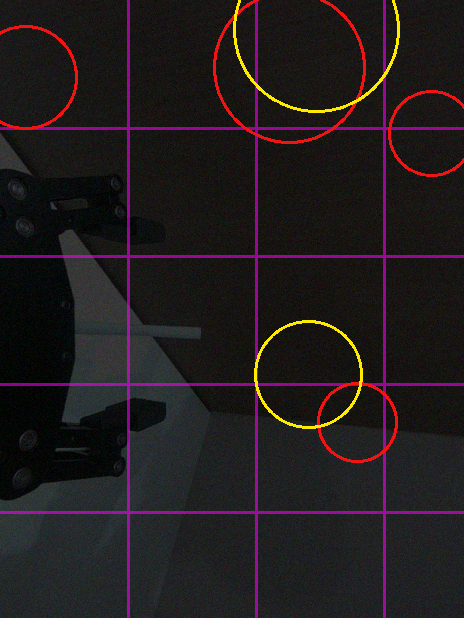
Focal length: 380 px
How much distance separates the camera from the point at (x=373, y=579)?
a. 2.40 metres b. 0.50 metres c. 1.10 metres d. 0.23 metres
b
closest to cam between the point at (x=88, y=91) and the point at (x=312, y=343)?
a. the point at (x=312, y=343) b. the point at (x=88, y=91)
b
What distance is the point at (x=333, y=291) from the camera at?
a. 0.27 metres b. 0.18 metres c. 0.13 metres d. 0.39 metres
d
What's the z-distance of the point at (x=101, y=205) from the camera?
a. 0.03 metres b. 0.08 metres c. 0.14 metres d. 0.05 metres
c
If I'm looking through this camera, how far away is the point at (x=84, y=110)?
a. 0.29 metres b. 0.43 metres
a
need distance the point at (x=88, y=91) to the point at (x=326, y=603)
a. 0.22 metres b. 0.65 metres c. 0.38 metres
b
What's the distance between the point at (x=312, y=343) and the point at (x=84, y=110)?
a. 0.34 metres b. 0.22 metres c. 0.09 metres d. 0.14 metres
a
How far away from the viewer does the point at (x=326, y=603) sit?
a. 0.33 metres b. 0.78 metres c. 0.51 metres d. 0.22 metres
c
